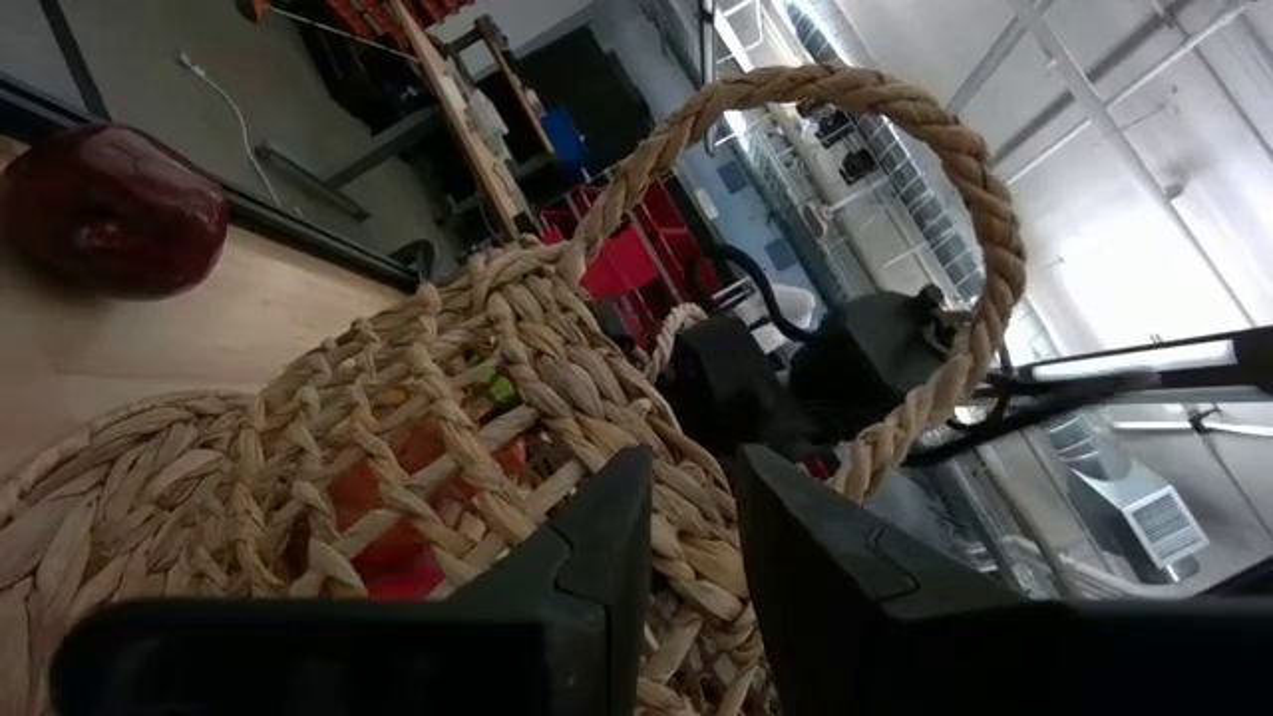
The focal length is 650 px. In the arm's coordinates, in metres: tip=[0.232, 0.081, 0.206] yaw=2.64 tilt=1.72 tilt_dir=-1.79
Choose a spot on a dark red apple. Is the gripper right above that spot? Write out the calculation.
Dark red apple: at (112, 209)
Going straight down, the gripper lands: below the image
Offset right in the image ~ -0.178 m
Offset up in the image ~ 0.156 m
Image right, in the arm's axes = (cos(yaw), sin(yaw)) = (cos(2.64), sin(2.64)) = (-0.877, 0.481)
Image up, in the arm's axes = (-sin(yaw), cos(yaw)) = (-0.481, -0.877)
Move = offset right * image right + offset up * image up = -0.178 * (-0.877, 0.481) + 0.156 * (-0.481, -0.877) = (0.081, -0.222) m
Target = tip + move = (0.232, 0.081) + (0.081, -0.222) = (0.313, -0.141) m
Distance to move = sqrt(0.081**2 + (-0.222)**2) = 0.236 m
Lined up (within 0.02 m)? 0.236 >= 0.02, so no
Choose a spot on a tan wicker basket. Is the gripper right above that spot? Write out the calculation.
Tan wicker basket: at (180, 504)
Going straight down, the gripper lands: below the image
Offset right in the image ~ -0.057 m
Offset up in the image ~ 0.154 m
Image right, in the arm's axes = (cos(yaw), sin(yaw)) = (cos(2.64), sin(2.64)) = (-0.877, 0.481)
Image up, in the arm's axes = (-sin(yaw), cos(yaw)) = (-0.481, -0.877)
Move = offset right * image right + offset up * image up = -0.057 * (-0.877, 0.481) + 0.154 * (-0.481, -0.877) = (-0.024, -0.162) m
Target = tip + move = (0.232, 0.081) + (-0.024, -0.162) = (0.208, -0.081) m
Distance to move = sqrt((-0.024)**2 + (-0.162)**2) = 0.164 m
Lined up (within 0.02 m)? 0.164 >= 0.02, so no
